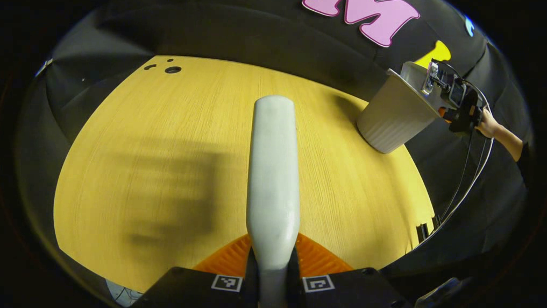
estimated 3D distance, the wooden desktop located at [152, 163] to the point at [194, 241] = 15.7 centimetres
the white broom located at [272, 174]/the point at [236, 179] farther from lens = the point at [236, 179]
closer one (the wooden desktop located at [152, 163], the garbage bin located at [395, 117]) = the wooden desktop
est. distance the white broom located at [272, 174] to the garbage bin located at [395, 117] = 42.3 centimetres
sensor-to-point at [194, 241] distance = 18.7 centimetres
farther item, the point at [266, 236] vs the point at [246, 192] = the point at [246, 192]
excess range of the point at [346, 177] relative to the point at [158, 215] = 15.7 centimetres
